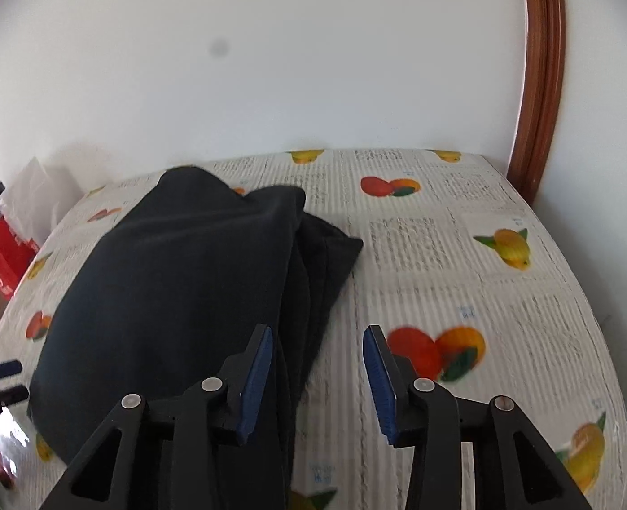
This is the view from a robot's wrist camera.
Q1. Which is farther away in this picture, the surface at (x=494, y=294) or the surface at (x=265, y=113)?
A1. the surface at (x=265, y=113)

Q2. From the camera's point of view, is the surface at (x=401, y=334) or the surface at (x=464, y=149) farther away?
A2. the surface at (x=464, y=149)

Q3. From the camera's viewpoint, is the fruit-print tablecloth at pixel (x=468, y=270) closer in than the surface at (x=445, y=98)?
A3. yes

Q4. Not the pixel distance, the real one: how far is the surface at (x=464, y=149) from the fruit-print tablecloth at pixel (x=468, y=270)?
A4. 31.2cm

Q5. I need to know: is the surface at (x=262, y=27) over 71cm from the camera?
A5. no

